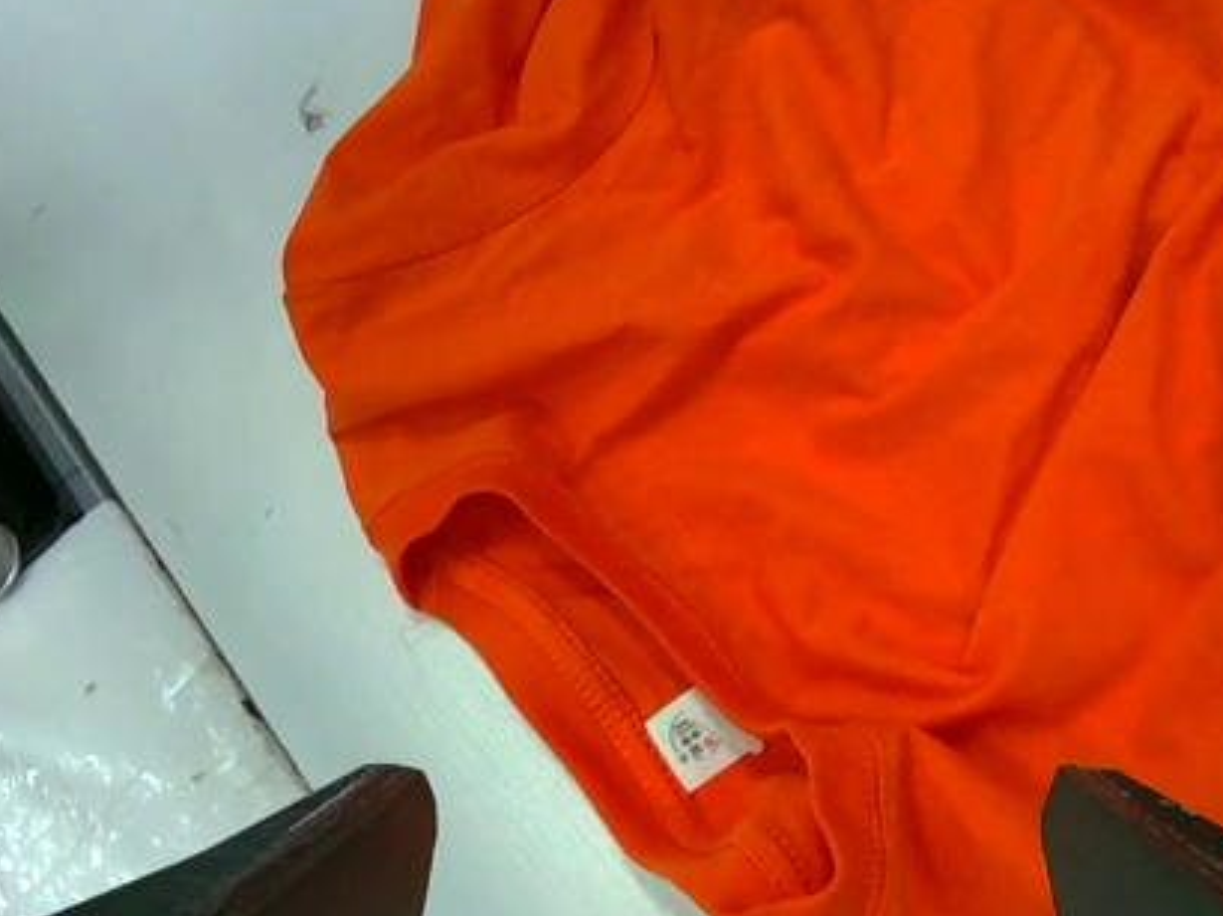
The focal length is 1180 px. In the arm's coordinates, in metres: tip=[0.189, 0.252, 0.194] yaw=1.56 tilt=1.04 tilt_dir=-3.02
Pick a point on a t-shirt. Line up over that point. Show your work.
T-shirt: at (982, 308)
Where the gripper would land: (876, 808)
Offset right in the image ~ 0.031 m
Offset up in the image ~ 0.138 m
Image right, in the arm's axes = (cos(yaw), sin(yaw)) = (cos(1.56), sin(1.56)) = (0.011, 1.000)
Image up, in the arm's axes = (-sin(yaw), cos(yaw)) = (-1.000, 0.011)
Move = offset right * image right + offset up * image up = 0.031 * (0.011, 1.000) + 0.138 * (-1.000, 0.011) = (-0.138, 0.033) m
New position = tip + move = (0.189, 0.252) + (-0.138, 0.033) = (0.051, 0.285) m
Distance to move = sqrt((-0.138)**2 + 0.033**2) = 0.142 m
Lined up to begin with (within 0.02 m)? 0.142 >= 0.02, so no
